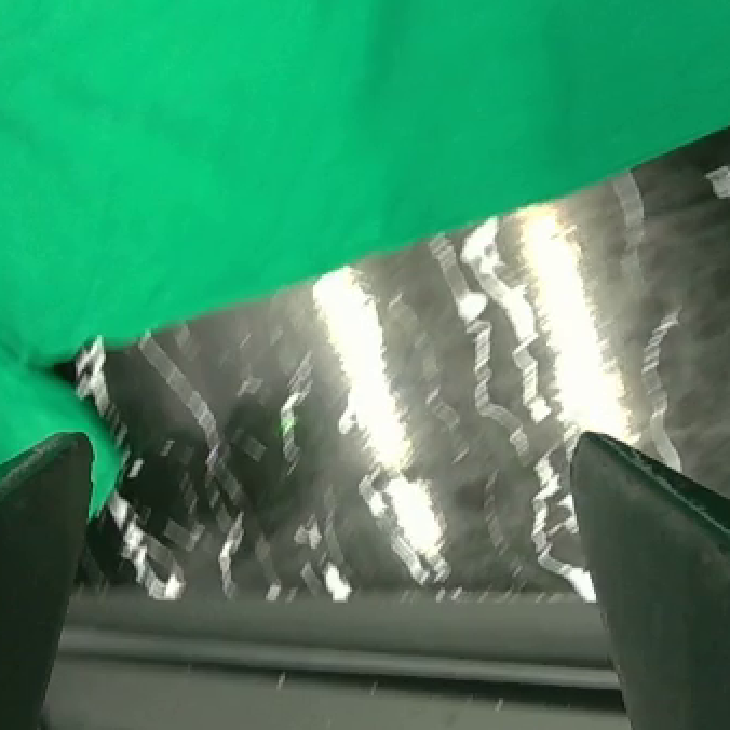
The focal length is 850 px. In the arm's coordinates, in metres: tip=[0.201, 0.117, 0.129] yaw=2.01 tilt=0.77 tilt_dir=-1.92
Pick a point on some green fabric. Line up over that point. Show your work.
Green fabric: at (50, 83)
Spot straight below the gripper: (568, 294)
Gap right in the picture ≈ -0.207 m
Gap up in the picture ≈ 0.054 m
Picture right, in the arm's axes = (cos(yaw), sin(yaw)) = (cos(2.01), sin(2.01)) = (-0.425, 0.905)
Picture up, in the arm's axes = (-sin(yaw), cos(yaw)) = (-0.905, -0.425)
Move = gap right · picture right + gap up · picture up = -0.207 · (-0.425, 0.905) + 0.054 · (-0.905, -0.425) = (0.039, -0.210) m
Target = tip + move = (0.201, 0.117) + (0.039, -0.210) = (0.240, -0.093) m
Length of the move = √(0.039² + (-0.210)²) = 0.214 m
Already lined up (within 0.02 m)? 0.214 ≥ 0.02, so no
